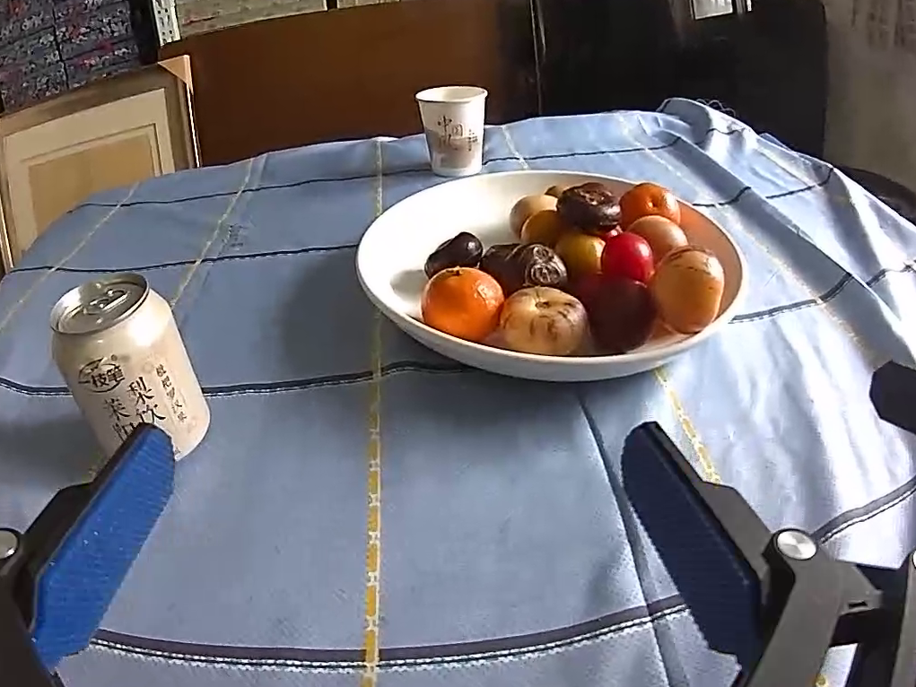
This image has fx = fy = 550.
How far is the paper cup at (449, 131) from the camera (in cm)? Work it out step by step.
Actual span ≈ 6.2 cm
Endpoints: (423, 131), (484, 131)
Span in pixels = 484 - 423 = 61 px
Distance = focal length · actual span / span in pixels = 550 · 6.2 / 61 = 55.9 cm
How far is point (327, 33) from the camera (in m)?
1.26
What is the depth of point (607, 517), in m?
0.21
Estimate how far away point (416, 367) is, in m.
0.31
